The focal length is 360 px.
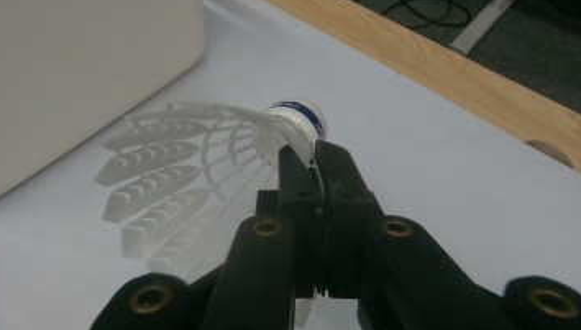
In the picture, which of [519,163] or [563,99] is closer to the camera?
[519,163]

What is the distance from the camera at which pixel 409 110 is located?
0.328 meters

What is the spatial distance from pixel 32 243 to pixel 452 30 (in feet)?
5.063

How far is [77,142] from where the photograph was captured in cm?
26.2

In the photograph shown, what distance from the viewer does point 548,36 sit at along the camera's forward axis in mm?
1432

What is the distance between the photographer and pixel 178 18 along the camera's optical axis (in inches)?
10.45

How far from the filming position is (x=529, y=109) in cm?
37.0

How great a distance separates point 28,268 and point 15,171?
66 millimetres

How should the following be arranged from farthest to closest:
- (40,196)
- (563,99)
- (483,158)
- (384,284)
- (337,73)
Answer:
(563,99)
(337,73)
(483,158)
(40,196)
(384,284)

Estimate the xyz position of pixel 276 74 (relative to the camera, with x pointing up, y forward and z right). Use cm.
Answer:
(8.6, 33.6, -1.4)

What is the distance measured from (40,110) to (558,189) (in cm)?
39.0

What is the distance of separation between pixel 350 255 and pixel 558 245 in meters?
0.272

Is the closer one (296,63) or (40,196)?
(40,196)

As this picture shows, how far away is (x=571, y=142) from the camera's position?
0.352m

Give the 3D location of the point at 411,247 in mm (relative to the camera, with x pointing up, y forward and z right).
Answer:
(-15, 68, 22)

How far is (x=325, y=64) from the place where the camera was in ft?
1.142

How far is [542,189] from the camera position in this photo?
0.298m
